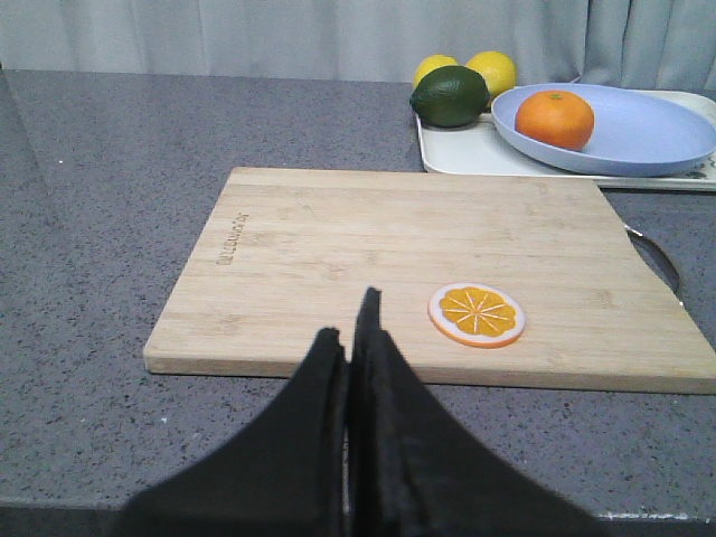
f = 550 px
**i need the depth for the spot at pixel (x=57, y=166)
A. 0.345 m
B. 0.545 m**
B.

**i need the depth for the spot at pixel (x=251, y=384)
A. 0.600 m
B. 0.166 m
C. 0.315 m**
C.

**i need the depth for the spot at pixel (x=291, y=153)
A. 0.160 m
B. 0.580 m
C. 0.084 m
D. 0.305 m**
B.

**i need the depth for the spot at pixel (x=499, y=391)
A. 0.575 m
B. 0.095 m
C. 0.173 m
D. 0.315 m**
D.

**i need the depth for the spot at pixel (x=314, y=286)
A. 1.348 m
B. 0.364 m
C. 0.701 m
D. 2.592 m**
B.

**i need the depth for the spot at pixel (x=609, y=147)
A. 0.400 m
B. 0.263 m
C. 0.608 m
D. 0.924 m**
C.

**Length of the straight line joining the spot at pixel (x=251, y=384) and the spot at pixel (x=314, y=286)?
A. 0.170 m
B. 0.367 m
C. 0.078 m**
C.

**What distance is the spot at pixel (x=595, y=425) from the camera at?
A. 0.297 m
B. 0.199 m
C. 0.089 m
D. 0.133 m**
A.

